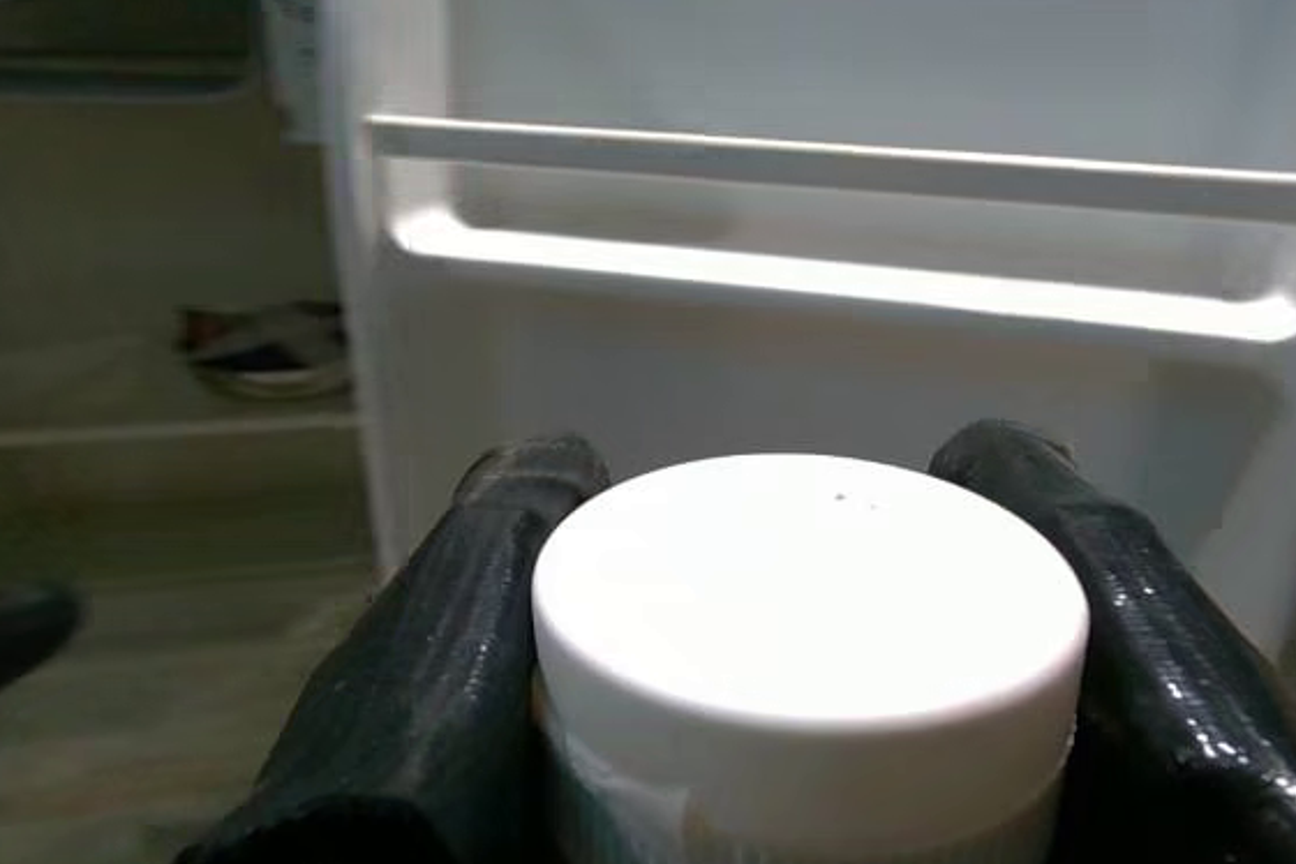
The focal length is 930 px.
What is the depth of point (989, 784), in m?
0.06
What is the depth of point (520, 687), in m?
0.06
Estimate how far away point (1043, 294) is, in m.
0.30
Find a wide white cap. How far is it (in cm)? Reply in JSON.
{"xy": [812, 629], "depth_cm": 6.0}
